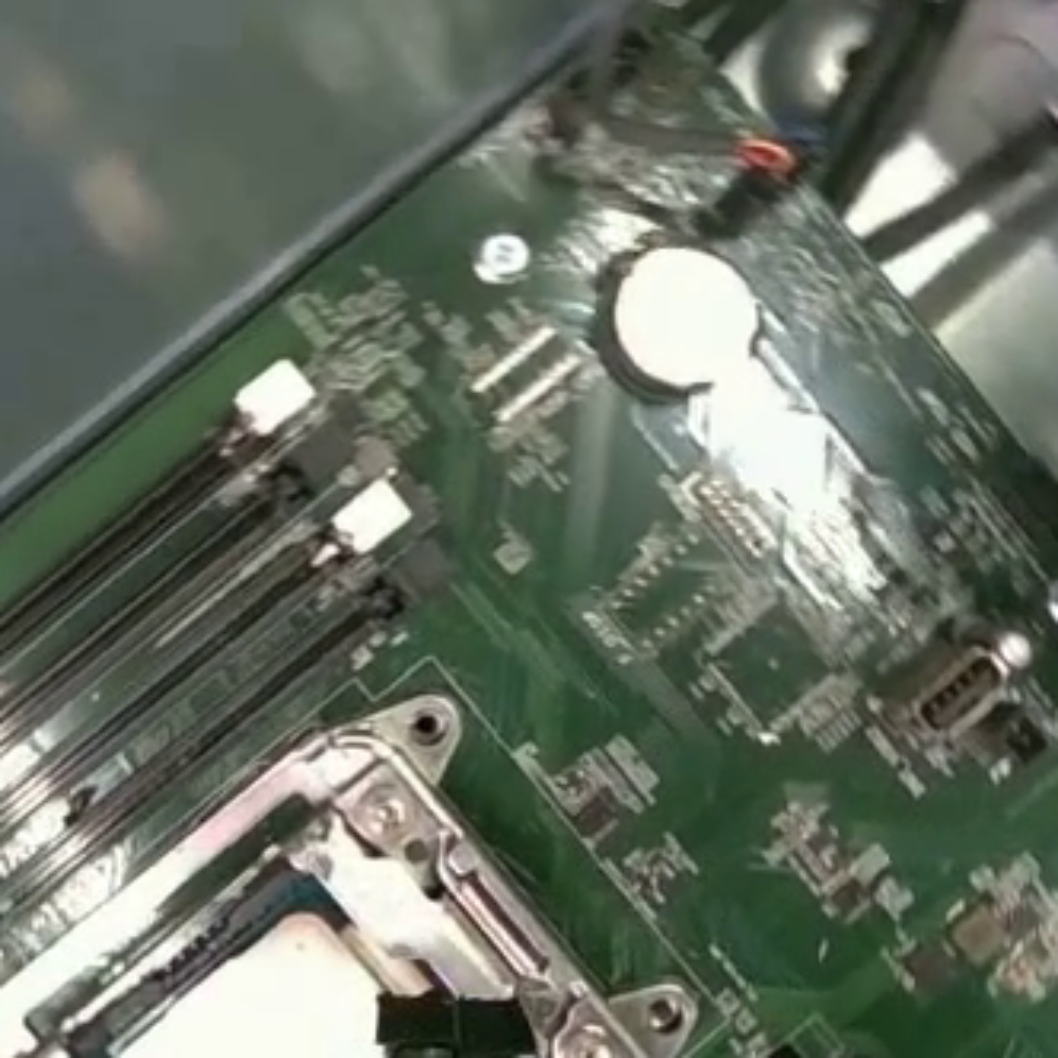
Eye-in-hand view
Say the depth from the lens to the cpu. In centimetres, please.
17.9cm.
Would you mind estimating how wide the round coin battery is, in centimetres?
2.4cm.
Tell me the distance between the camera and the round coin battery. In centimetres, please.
18.3cm.
